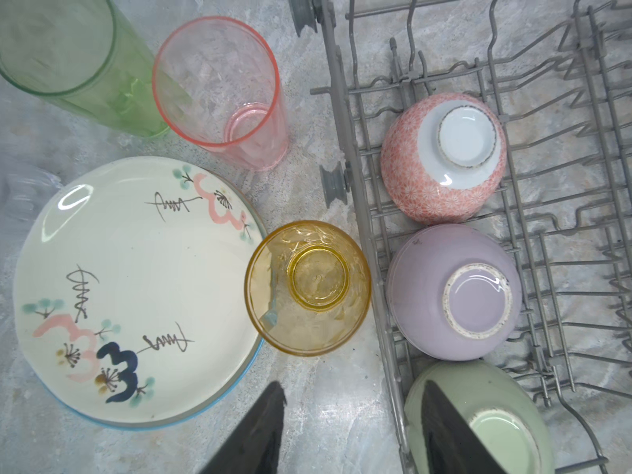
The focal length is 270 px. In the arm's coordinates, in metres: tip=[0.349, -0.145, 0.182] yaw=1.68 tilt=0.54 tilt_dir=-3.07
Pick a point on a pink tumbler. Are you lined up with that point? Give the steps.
Pink tumbler: pixel (221, 90)
Spot straight below the gripper: (345, 311)
Offset right in the image ≈ -0.123 m
Offset up in the image ≈ 0.207 m
Image right, in the arm's axes = (cos(yaw), sin(yaw)) = (cos(1.68), sin(1.68)) = (-0.109, 0.994)
Image up, in the arm's axes = (-sin(yaw), cos(yaw)) = (-0.994, -0.109)
Move = offset right × image right + offset up × image up = -0.123 × (-0.109, 0.994) + 0.207 × (-0.994, -0.109) = (-0.192, -0.145) m
Target = tip + move = (0.349, -0.145) + (-0.192, -0.145) = (0.157, -0.290) m
Length of the move = √((-0.192)² + (-0.145)²) = 0.241 m
Lined up (within 0.02 m)? 0.241 ≥ 0.02, so no
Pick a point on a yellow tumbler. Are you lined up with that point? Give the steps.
Yellow tumbler: pixel (308, 287)
Spot straight below the gripper: (345, 311)
Offset right in the image ≈ -0.036 m
Offset up in the image ≈ 0.023 m
Image right, in the arm's axes = (cos(yaw), sin(yaw)) = (cos(1.68), sin(1.68)) = (-0.109, 0.994)
Image up, in the arm's axes = (-sin(yaw), cos(yaw)) = (-0.994, -0.109)
Move = offset right × image right + offset up × image up = -0.036 × (-0.109, 0.994) + 0.023 × (-0.994, -0.109) = (-0.019, -0.038) m
Target = tip + move = (0.349, -0.145) + (-0.019, -0.038) = (0.330, -0.183) m
Length of the move = √((-0.019)² + (-0.038)²) = 0.042 m
Lined up (within 0.02 m)? 0.042 ≥ 0.02, so no
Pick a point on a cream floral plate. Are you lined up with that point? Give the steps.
Cream floral plate: pixel (135, 287)
Spot straight below the gripper: (345, 311)
Offset right in the image ≈ -0.180 m
Offset up in the image ≈ 0.026 m
Image right, in the arm's axes = (cos(yaw), sin(yaw)) = (cos(1.68), sin(1.68)) = (-0.109, 0.994)
Image up, in the arm's axes = (-sin(yaw), cos(yaw)) = (-0.994, -0.109)
Move = offset right × image right + offset up × image up = -0.180 × (-0.109, 0.994) + 0.026 × (-0.994, -0.109) = (-0.006, -0.182) m
Target = tip + move = (0.349, -0.145) + (-0.006, -0.182) = (0.343, -0.327) m
Length of the move = √((-0.006)² + (-0.182)²) = 0.182 m
Lined up (within 0.02 m)? 0.182 ≥ 0.02, so no
